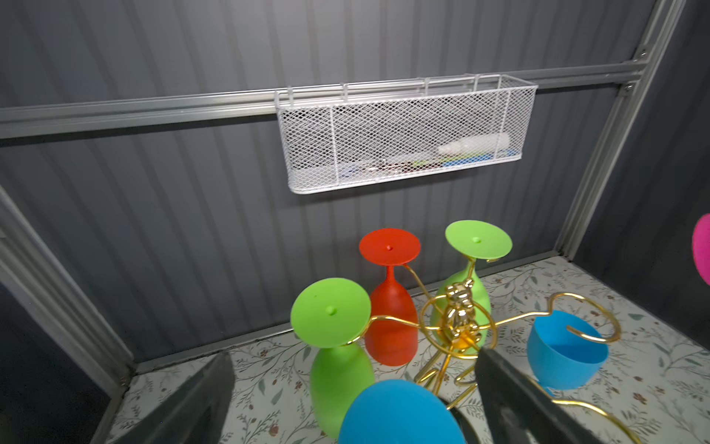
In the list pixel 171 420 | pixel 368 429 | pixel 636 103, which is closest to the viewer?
pixel 171 420

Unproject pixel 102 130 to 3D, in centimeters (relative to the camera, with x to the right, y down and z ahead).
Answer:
(-36.8, -12.5, 36.0)

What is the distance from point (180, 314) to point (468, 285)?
0.588 m

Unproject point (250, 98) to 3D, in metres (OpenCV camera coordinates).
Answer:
(-0.159, -0.175, 0.375)

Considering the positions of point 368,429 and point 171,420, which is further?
point 368,429

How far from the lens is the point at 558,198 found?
0.691 m

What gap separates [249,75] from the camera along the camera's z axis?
37.7 cm

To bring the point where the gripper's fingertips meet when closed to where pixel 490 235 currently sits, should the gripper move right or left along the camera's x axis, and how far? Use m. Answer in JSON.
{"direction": "right", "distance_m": 0.173}

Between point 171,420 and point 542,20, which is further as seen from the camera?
point 542,20

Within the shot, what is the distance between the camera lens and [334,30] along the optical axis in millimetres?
378

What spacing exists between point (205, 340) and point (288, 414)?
0.282 m

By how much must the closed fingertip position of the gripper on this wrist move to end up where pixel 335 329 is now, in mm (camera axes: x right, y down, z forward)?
(-17, 38, 128)

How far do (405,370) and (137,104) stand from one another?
604mm

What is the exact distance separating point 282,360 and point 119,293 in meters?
0.337

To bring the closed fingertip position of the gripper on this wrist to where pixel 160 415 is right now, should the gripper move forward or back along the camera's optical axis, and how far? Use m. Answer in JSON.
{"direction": "back", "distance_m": 0.030}

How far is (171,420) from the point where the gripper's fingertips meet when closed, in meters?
0.056

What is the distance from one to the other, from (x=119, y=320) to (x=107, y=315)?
22mm

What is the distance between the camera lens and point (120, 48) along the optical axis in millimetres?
328

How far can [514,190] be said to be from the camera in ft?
2.072

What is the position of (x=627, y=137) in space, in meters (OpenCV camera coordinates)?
(0.656, -0.192, 0.597)

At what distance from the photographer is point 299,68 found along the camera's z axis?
1.280 feet

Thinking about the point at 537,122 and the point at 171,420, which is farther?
the point at 537,122

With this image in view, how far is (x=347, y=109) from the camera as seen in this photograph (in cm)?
31.4

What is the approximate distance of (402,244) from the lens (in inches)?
12.36

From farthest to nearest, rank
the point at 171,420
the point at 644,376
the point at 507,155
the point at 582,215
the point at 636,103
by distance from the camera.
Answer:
the point at 582,215
the point at 636,103
the point at 644,376
the point at 507,155
the point at 171,420

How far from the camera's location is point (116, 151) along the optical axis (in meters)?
0.375

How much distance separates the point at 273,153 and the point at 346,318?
1.038 feet
